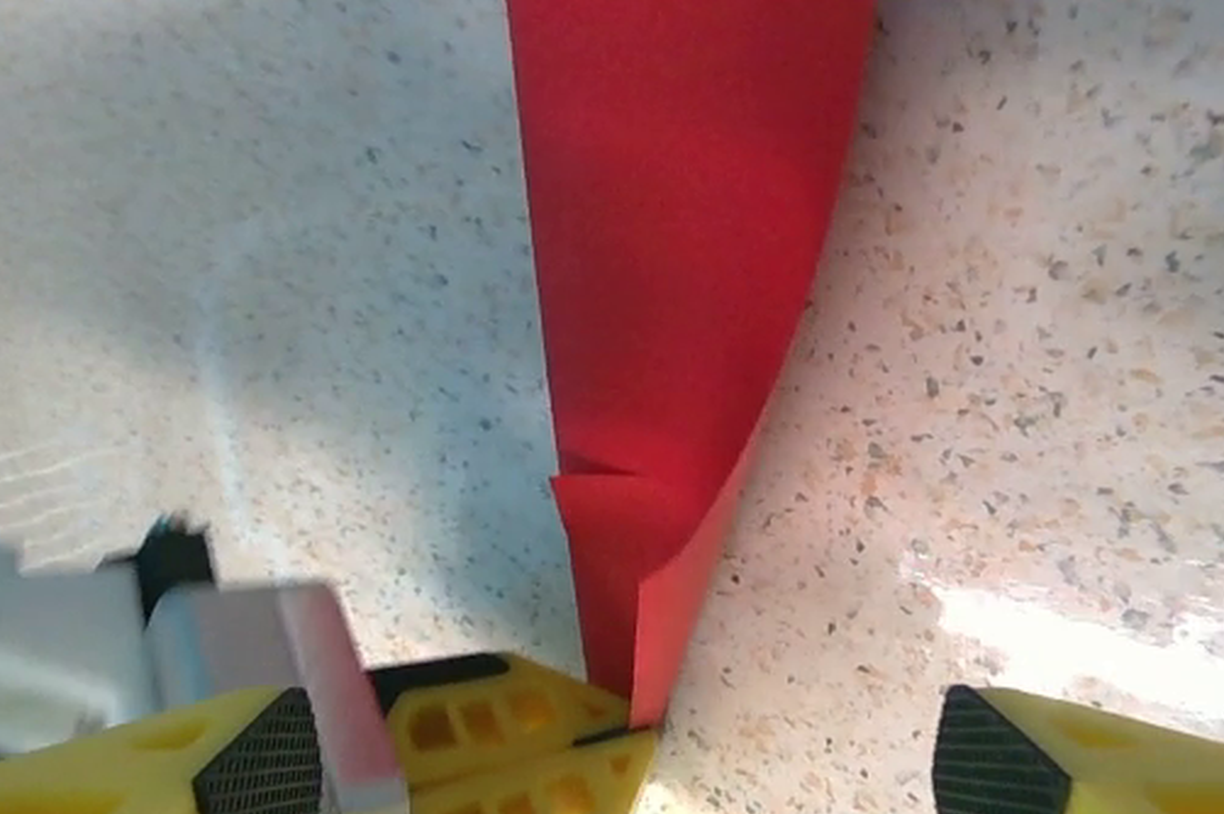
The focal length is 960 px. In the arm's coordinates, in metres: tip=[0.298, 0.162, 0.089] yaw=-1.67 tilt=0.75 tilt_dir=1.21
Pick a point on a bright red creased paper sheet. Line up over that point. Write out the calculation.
Bright red creased paper sheet: at (688, 57)
Spot straight below the gripper: (975, 490)
Offset right in the image ≈ -0.049 m
Offset up in the image ≈ 0.067 m
Image right, in the arm's axes = (cos(yaw), sin(yaw)) = (cos(-1.67), sin(-1.67)) = (-0.099, -0.995)
Image up, in the arm's axes = (-sin(yaw), cos(yaw)) = (0.995, -0.099)
Move = offset right × image right + offset up × image up = -0.049 × (-0.099, -0.995) + 0.067 × (0.995, -0.099) = (0.072, 0.042) m
Goal = tip + move = (0.298, 0.162) + (0.072, 0.042) = (0.370, 0.204) m
Length of the move = √(0.072² + 0.042²) = 0.083 m
Lined up already (within 0.02 m)? 0.083 ≥ 0.02, so no
